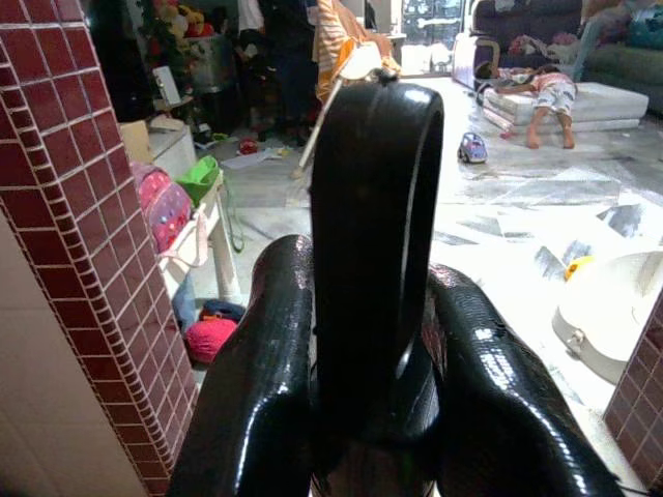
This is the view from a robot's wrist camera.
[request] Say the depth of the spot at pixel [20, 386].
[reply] 65.1 cm
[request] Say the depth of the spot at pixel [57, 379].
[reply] 63.4 cm
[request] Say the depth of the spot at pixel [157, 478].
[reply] 76.1 cm
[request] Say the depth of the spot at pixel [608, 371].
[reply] 99.9 cm
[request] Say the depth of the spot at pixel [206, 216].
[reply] 108.9 cm
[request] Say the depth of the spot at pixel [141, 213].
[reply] 66.6 cm
